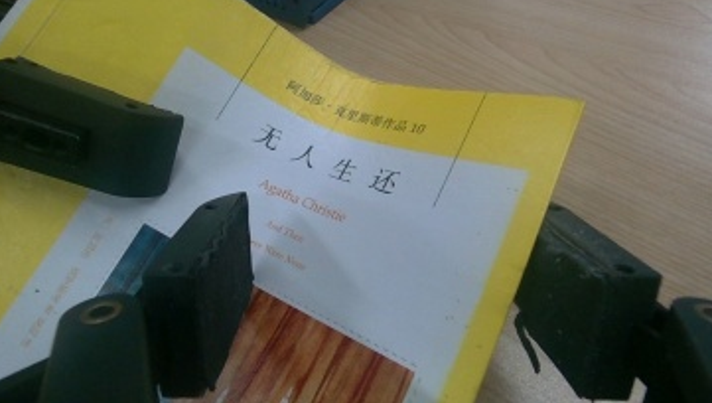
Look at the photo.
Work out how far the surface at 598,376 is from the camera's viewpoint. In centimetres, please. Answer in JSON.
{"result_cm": 7.0}
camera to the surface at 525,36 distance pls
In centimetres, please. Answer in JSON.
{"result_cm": 21.1}
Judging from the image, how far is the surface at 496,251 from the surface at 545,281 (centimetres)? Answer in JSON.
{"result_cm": 1.0}
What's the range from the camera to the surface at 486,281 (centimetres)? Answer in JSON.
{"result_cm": 8.4}
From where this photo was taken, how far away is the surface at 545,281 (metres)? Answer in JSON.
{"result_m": 0.080}
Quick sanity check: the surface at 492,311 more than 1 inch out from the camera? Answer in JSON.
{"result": true}
